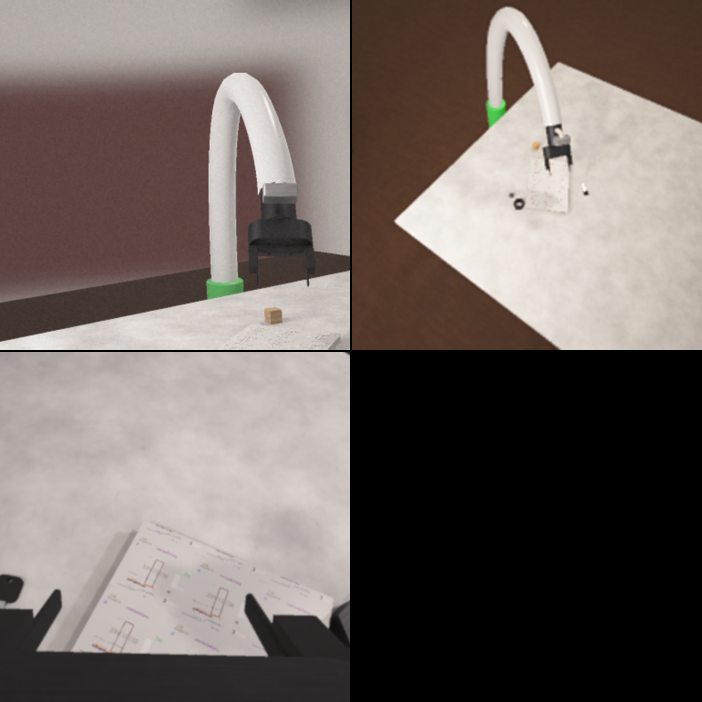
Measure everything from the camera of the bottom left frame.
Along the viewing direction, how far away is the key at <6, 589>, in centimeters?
roughly 23.5 centimeters

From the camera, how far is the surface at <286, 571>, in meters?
roughly 0.274 meters

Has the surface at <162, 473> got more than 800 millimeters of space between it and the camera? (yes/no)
no

